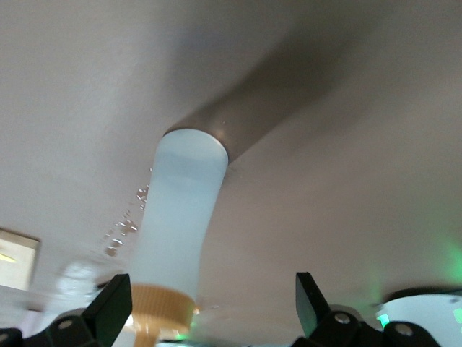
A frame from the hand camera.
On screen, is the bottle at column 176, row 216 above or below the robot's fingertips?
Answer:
In the image, the bottle at column 176, row 216 is above the robot's fingertips.
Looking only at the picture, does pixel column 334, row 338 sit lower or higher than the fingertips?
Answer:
Pixel column 334, row 338 is lower in the picture.
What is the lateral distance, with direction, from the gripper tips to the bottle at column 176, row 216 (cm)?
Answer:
I'd say 3.1cm left.
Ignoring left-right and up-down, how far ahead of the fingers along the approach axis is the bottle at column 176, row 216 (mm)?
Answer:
I'd say 52mm.
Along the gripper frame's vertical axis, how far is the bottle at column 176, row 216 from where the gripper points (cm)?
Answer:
Shift 2.2cm up.
